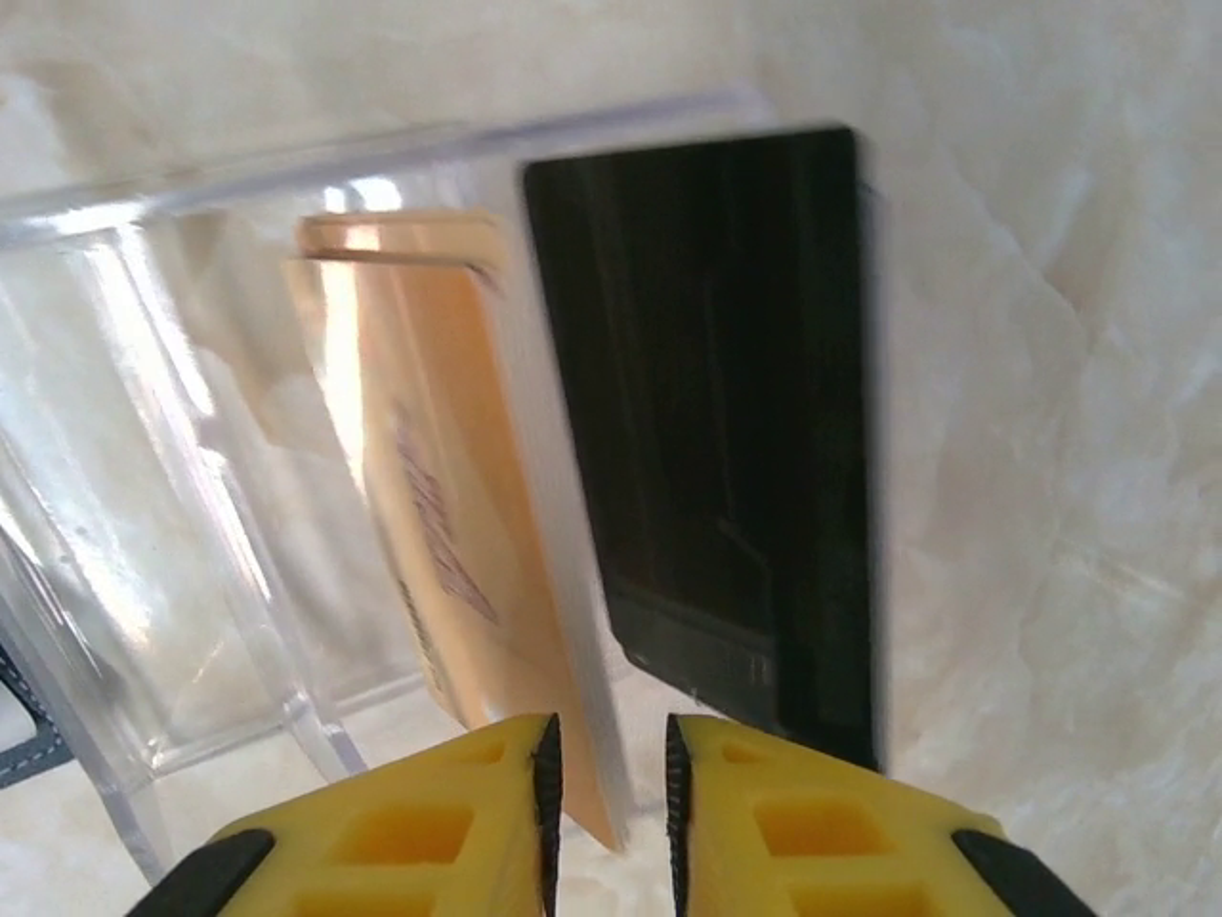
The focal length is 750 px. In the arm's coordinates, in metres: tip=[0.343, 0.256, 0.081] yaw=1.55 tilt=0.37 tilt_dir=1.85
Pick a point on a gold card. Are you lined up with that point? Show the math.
Gold card: pixel (449, 554)
Where the gripper would land: (603, 727)
Offset right in the image ~ -0.015 m
Offset up in the image ~ 0.017 m
Image right, in the arm's axes = (cos(yaw), sin(yaw)) = (cos(1.55), sin(1.55)) = (0.021, 1.000)
Image up, in the arm's axes = (-sin(yaw), cos(yaw)) = (-1.000, 0.021)
Move = offset right * image right + offset up * image up = -0.015 * (0.021, 1.000) + 0.017 * (-1.000, 0.021) = (-0.017, -0.015) m
New position = tip + move = (0.343, 0.256) + (-0.017, -0.015) = (0.326, 0.241) m
Length of the move = sqrt((-0.017)**2 + (-0.015)**2) = 0.023 m
Lined up (within 0.02 m)? 0.023 >= 0.02, so no
